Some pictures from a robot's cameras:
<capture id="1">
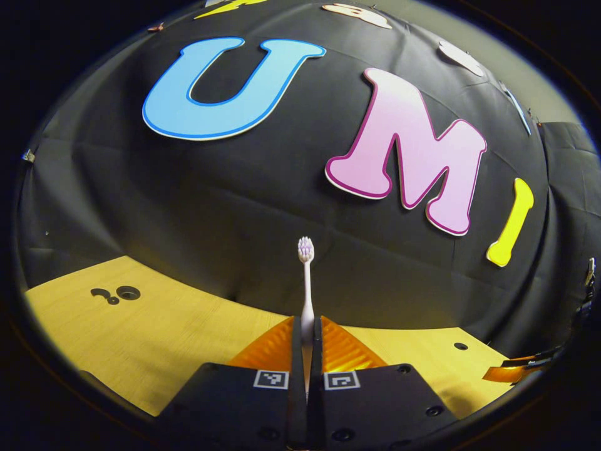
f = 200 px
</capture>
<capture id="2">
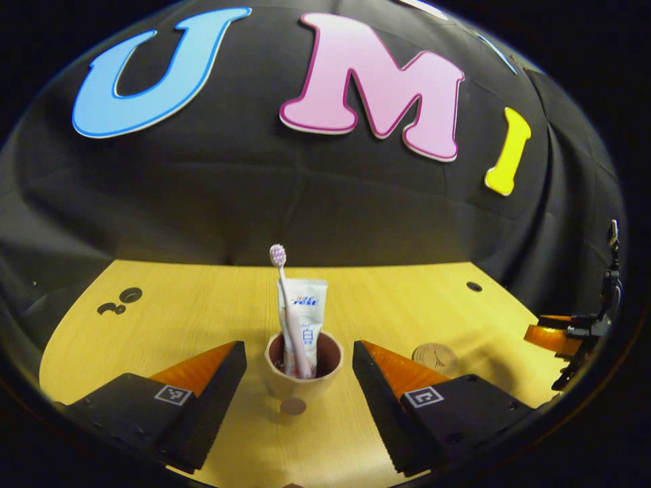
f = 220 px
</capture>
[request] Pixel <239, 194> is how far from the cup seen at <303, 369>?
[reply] 30.4 centimeters
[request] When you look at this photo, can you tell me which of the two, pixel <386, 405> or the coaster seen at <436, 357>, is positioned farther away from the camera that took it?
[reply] The coaster seen at <436, 357>
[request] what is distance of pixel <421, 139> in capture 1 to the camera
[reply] 28.7 centimeters
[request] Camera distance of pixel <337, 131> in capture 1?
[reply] 28.4 centimeters
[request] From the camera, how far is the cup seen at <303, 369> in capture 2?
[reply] 17.1 centimeters
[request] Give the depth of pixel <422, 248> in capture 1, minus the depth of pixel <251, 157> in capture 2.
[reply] 5.5 centimeters
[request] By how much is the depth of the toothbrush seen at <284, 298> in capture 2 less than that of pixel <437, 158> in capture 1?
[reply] 10.3 centimeters
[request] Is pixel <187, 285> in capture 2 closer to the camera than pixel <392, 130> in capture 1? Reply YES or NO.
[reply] NO
